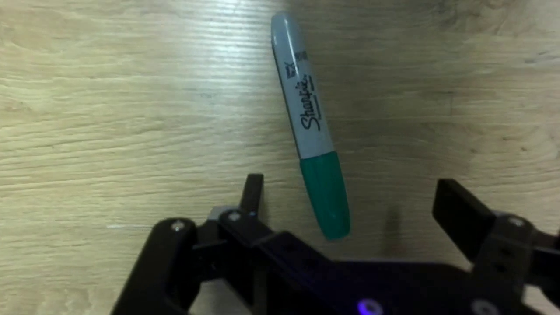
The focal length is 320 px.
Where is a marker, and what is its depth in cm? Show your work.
Pixel: (309, 114)
Opposite edges: (291, 130), (326, 121)
Size in pixels = √((326 − 291)² + (130 − 121)²) = 36 px
True size ≈ 2.1 cm
Depth = focal length × true size / size in pixels = 320 × 2.1 / 36 = 18.7 cm
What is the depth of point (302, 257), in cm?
8.8
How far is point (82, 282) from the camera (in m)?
0.20
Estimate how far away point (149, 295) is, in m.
0.08
